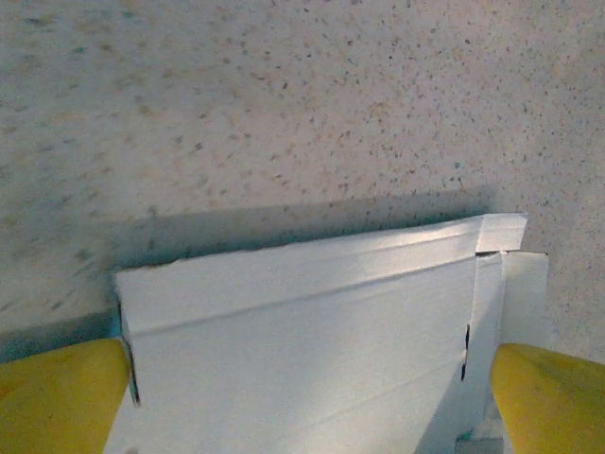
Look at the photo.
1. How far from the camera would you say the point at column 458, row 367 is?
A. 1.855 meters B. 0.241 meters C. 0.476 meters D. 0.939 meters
B.
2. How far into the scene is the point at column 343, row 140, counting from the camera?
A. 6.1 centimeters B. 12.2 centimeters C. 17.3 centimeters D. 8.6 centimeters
C.
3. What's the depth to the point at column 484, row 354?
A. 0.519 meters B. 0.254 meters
B.
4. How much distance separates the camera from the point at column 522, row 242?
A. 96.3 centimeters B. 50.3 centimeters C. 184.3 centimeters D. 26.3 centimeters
D.
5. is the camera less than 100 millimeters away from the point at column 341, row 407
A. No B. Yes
A.
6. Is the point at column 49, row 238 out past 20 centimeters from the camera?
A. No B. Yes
A.
